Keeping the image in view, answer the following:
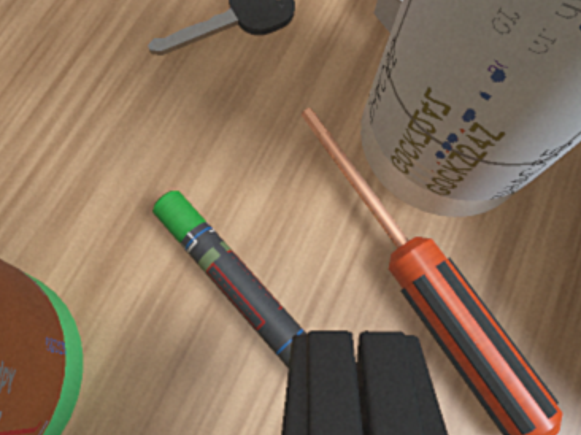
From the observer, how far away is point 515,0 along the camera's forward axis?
0.296 ft

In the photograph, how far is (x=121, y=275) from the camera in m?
0.162

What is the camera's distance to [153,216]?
16.9 cm

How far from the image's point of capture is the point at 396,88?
0.139 metres

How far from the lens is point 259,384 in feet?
0.508

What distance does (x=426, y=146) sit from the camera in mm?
141

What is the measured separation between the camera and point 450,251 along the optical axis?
170 mm

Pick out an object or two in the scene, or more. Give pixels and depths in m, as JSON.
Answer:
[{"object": "key", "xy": [243, 11], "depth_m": 0.190}, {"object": "screwdriver", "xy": [459, 321], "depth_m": 0.148}]

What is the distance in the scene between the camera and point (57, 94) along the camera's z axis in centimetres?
18.0
